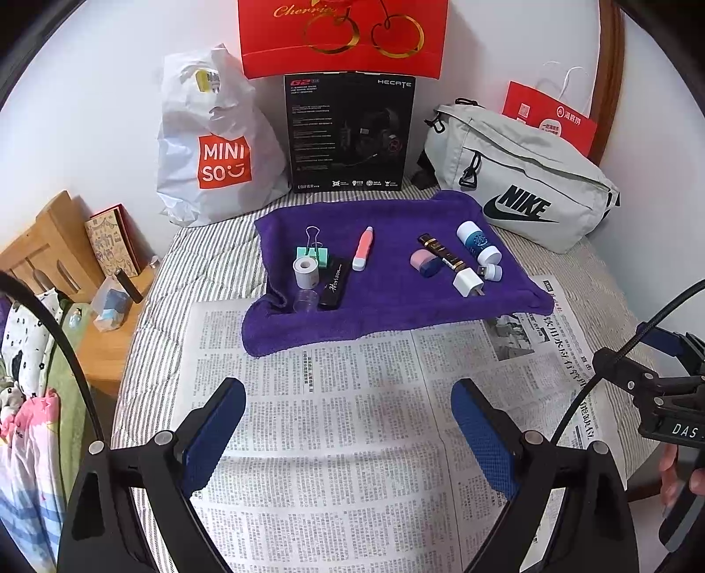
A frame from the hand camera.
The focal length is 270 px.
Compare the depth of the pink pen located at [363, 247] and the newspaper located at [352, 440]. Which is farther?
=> From the camera's viewpoint, the farther of the pink pen located at [363, 247] and the newspaper located at [352, 440] is the pink pen.
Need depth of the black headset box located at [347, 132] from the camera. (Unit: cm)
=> The black headset box located at [347, 132] appears at a camera distance of 38.8cm.
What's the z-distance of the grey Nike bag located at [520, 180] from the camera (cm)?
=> The distance from the camera to the grey Nike bag located at [520, 180] is 35.1cm.
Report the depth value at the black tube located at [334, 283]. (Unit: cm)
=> The z-distance from the camera to the black tube located at [334, 283] is 32.3cm.
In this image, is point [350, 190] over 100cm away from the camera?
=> no
